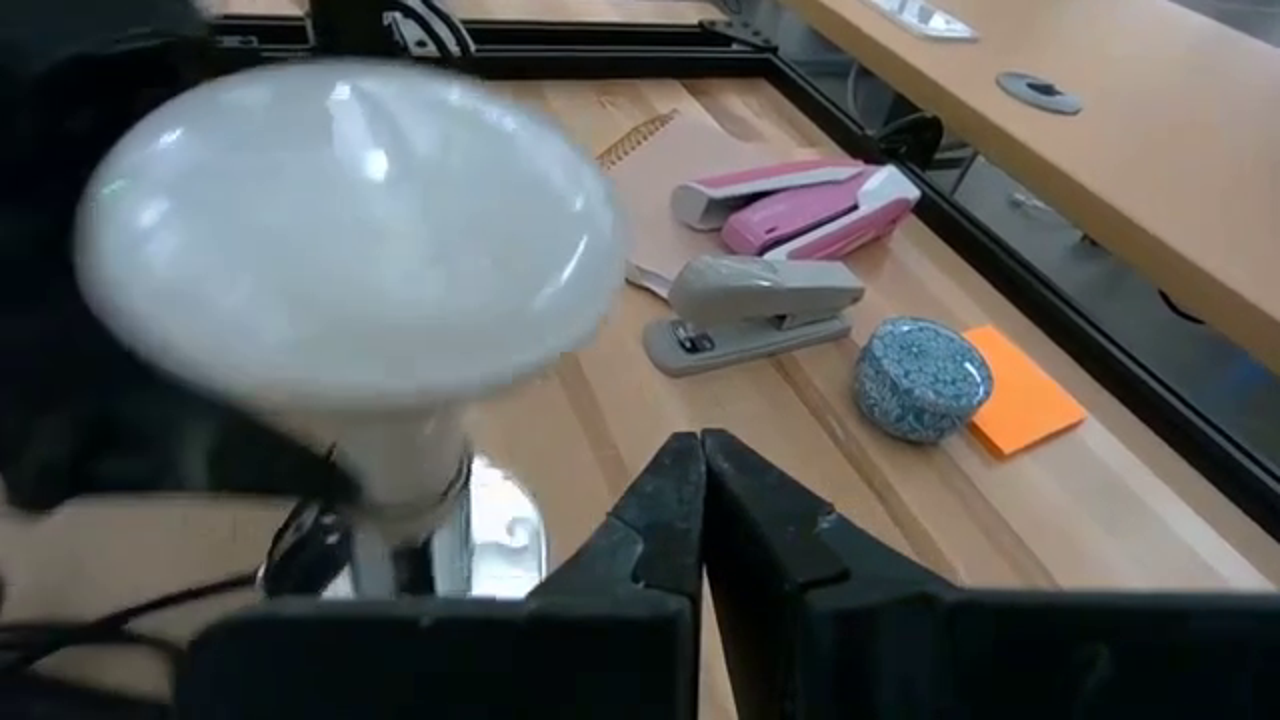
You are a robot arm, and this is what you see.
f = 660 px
range the grey stapler near <757, 307> to the pink stapler near <793, 211>: 10.3 cm.
the orange sticky note camera range: 34.9 cm.
approx. length of the grey stapler near <757, 307>: 11.8 cm.
